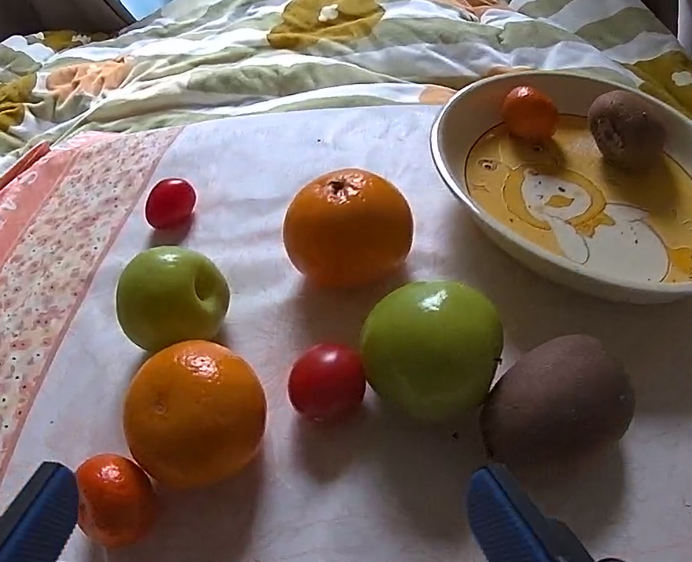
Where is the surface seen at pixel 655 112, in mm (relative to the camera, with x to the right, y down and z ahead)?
(198, -110, 245)

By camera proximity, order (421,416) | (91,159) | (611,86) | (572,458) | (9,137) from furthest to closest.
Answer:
(9,137)
(91,159)
(611,86)
(421,416)
(572,458)

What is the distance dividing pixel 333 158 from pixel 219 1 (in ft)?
3.381

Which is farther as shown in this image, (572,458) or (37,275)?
(37,275)

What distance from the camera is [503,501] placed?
9.3 centimetres

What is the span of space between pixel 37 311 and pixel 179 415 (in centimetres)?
18.0

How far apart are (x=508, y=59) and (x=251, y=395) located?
75.3 cm

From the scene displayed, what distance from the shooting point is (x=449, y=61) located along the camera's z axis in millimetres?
727

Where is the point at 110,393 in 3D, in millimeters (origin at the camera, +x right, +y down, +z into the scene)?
(-118, 55, 217)

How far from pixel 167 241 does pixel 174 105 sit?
635 millimetres

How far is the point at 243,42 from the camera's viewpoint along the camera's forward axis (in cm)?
91.2

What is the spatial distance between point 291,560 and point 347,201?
149mm

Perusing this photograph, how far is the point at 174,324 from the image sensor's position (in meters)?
0.200

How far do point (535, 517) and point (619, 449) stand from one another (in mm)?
113

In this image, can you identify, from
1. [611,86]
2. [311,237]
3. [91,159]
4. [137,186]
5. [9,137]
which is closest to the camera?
[311,237]

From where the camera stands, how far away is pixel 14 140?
0.867 meters

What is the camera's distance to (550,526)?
82 mm

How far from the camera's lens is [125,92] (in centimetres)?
89.2

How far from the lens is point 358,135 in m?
0.328

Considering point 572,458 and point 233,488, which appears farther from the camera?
point 233,488

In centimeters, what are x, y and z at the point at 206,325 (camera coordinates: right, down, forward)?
(-6.2, 2.0, 20.9)

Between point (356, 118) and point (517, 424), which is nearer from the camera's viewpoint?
point (517, 424)

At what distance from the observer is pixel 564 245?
0.233 meters
